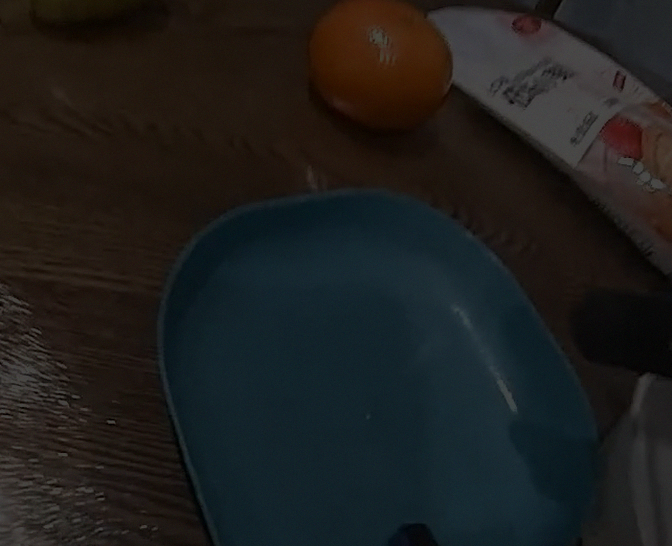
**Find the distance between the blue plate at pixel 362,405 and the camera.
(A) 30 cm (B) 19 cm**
(B) 19 cm

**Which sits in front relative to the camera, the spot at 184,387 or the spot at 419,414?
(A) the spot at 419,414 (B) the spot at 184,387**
(B) the spot at 184,387

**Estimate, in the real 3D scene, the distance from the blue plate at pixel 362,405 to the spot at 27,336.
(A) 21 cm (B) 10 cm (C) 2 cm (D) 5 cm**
(B) 10 cm

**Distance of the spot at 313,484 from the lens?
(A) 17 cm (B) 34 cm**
(A) 17 cm

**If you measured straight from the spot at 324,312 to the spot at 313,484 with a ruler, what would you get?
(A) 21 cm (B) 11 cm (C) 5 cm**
(C) 5 cm

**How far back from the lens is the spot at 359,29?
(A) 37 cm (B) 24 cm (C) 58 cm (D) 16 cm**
(B) 24 cm

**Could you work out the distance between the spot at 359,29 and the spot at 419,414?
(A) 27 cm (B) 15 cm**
(B) 15 cm

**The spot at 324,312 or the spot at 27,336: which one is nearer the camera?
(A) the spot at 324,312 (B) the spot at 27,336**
(B) the spot at 27,336

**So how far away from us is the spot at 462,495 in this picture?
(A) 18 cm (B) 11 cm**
(A) 18 cm

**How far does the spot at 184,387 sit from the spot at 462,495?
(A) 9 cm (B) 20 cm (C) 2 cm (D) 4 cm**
(A) 9 cm

